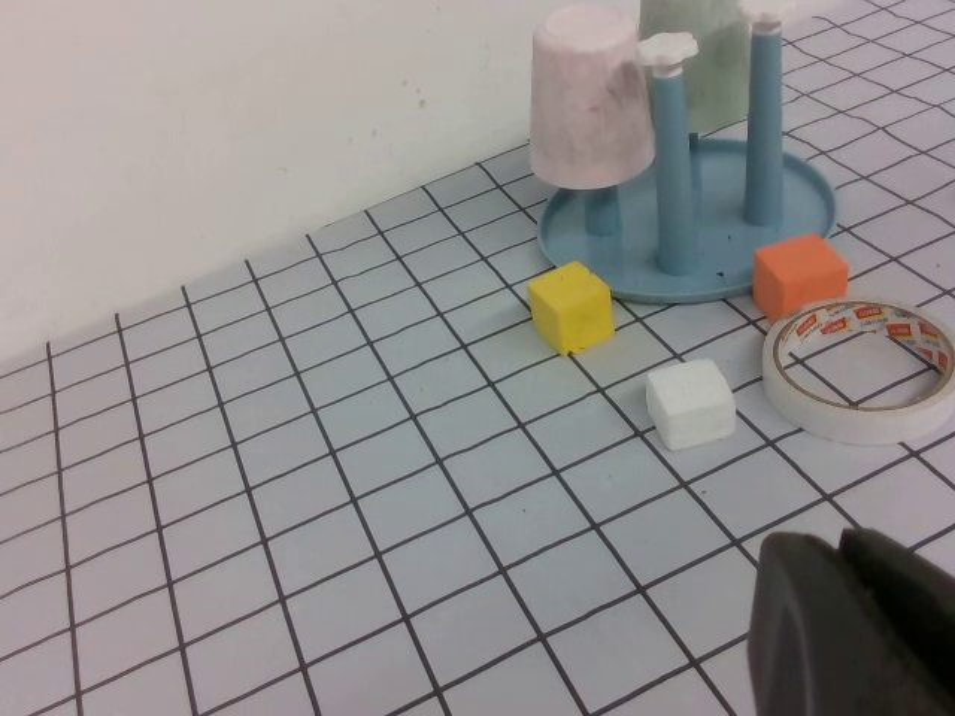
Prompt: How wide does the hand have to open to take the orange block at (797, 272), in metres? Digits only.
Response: 0.048

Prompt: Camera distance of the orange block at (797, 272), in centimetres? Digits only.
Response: 48.1

